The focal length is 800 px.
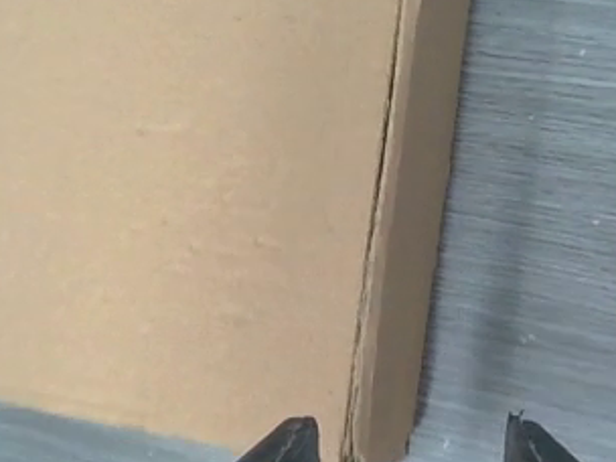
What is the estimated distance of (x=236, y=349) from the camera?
0.791 feet

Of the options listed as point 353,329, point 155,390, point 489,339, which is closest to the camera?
point 353,329

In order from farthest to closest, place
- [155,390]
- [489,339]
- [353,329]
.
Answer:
[489,339], [155,390], [353,329]

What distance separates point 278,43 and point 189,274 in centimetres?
7.3

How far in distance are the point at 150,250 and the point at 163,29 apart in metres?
0.067

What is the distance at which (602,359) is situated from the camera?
25.8 centimetres

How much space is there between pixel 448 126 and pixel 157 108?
94 mm

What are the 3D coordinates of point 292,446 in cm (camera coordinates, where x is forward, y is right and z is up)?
(12.3, -0.2, -3.4)

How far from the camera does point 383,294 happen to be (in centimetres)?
23.1

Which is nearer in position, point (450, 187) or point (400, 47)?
point (400, 47)

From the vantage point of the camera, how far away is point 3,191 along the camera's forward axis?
10.91 inches

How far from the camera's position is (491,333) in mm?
273

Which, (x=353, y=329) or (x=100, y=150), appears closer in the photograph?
(x=353, y=329)

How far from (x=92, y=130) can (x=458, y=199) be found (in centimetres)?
12.2

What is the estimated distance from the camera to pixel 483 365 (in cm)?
27.3

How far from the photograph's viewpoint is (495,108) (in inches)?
11.01

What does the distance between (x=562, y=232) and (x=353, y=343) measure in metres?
0.090

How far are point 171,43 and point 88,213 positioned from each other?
5.8 cm

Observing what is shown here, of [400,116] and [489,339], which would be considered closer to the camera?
[400,116]

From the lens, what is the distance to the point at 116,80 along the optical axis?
26.2 centimetres

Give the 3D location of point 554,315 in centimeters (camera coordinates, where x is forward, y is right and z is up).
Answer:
(26.6, 8.5, -2.9)

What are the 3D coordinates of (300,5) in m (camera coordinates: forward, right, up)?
(0.240, -0.001, 0.064)

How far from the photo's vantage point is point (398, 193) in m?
0.233
